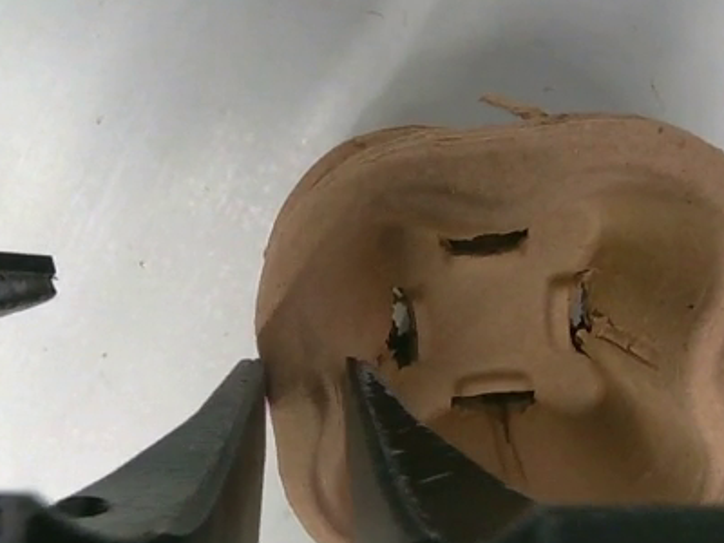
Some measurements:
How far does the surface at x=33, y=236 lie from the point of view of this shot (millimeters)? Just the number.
203
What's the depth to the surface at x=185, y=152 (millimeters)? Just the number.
194
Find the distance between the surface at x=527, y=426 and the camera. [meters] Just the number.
0.182
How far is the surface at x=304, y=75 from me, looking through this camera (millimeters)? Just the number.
186
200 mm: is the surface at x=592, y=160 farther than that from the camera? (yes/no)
No.
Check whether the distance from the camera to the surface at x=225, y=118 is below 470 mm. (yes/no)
Yes.
